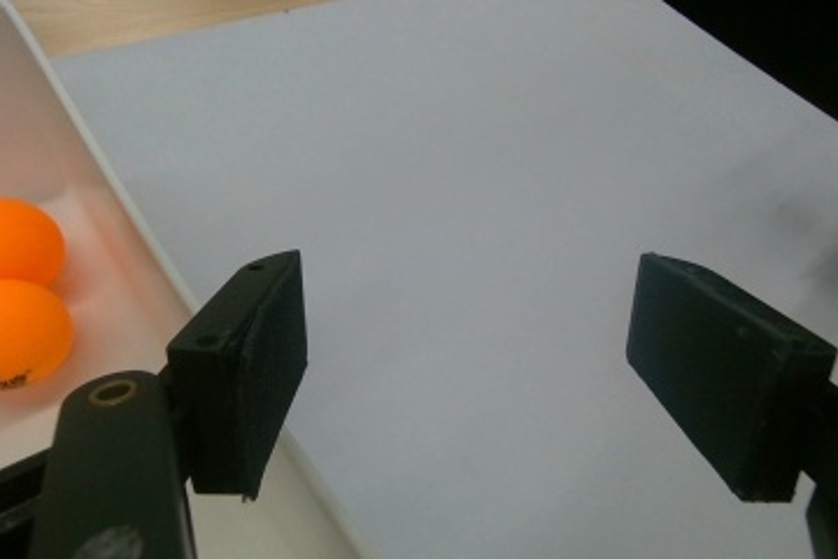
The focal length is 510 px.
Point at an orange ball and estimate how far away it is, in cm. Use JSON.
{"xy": [3, 327], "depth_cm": 16.9}
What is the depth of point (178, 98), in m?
0.30
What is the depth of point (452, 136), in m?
0.34
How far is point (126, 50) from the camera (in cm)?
31.7
